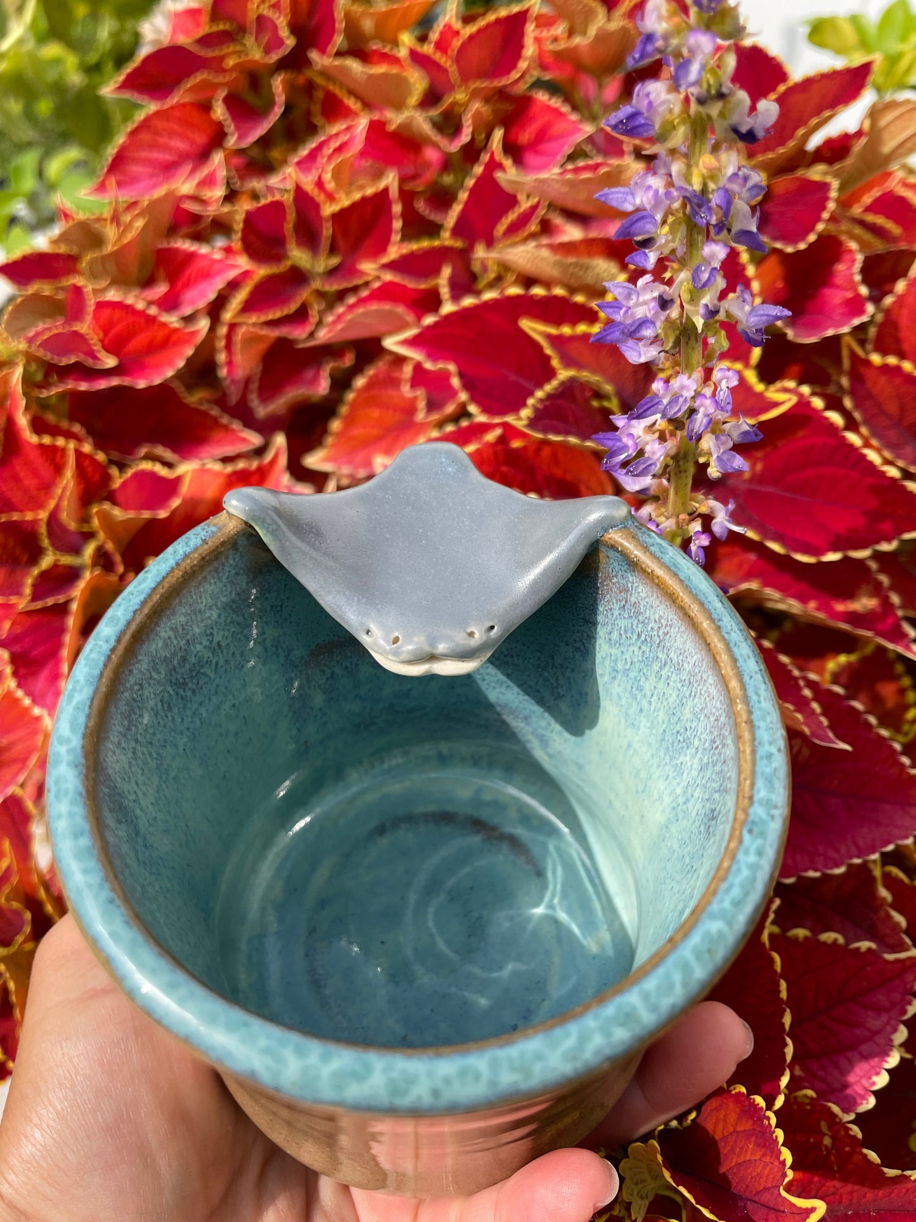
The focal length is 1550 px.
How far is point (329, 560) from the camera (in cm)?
20.9
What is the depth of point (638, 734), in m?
0.216
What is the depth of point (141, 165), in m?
0.311
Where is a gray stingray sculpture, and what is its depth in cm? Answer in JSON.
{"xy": [428, 555], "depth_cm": 21.2}
